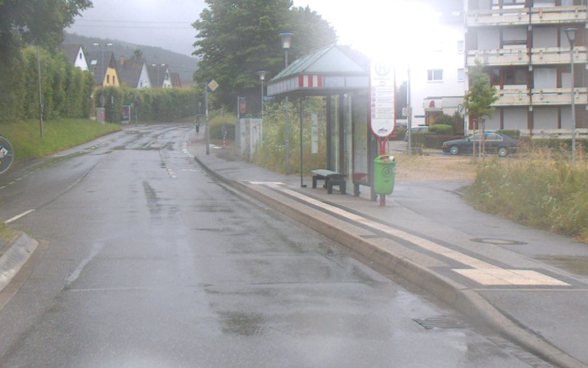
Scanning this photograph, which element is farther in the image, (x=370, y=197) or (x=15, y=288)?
(x=370, y=197)

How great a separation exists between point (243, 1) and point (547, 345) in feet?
203

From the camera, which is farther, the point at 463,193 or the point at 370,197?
the point at 463,193

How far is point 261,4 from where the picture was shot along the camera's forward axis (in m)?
66.4

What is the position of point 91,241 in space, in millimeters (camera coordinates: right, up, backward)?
(-2846, -761, -12672)

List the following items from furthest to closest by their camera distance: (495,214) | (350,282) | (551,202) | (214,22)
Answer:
(214,22) > (495,214) > (551,202) > (350,282)

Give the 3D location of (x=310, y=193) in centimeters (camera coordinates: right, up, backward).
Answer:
(37, -20, -2072)

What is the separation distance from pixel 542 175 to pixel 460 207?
7.56 feet

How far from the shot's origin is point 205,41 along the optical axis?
2652 inches

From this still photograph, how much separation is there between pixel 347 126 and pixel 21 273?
13.8m

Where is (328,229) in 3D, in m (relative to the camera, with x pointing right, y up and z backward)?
(0.52, -0.66, -14.00)

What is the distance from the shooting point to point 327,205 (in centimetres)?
1724

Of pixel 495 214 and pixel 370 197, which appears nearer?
pixel 495 214

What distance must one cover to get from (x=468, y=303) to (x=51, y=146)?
151 ft

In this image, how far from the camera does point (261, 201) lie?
19082 millimetres

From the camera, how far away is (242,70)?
67395 mm

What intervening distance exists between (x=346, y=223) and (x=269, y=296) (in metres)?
5.13

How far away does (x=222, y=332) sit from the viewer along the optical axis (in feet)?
23.2

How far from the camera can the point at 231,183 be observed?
26.2 metres

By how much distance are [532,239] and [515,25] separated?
54.9 m

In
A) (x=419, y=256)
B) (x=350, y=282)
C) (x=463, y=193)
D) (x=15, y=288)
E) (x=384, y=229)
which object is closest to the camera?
(x=15, y=288)

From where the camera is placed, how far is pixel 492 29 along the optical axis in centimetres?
6550

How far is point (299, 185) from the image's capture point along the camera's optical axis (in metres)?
23.4
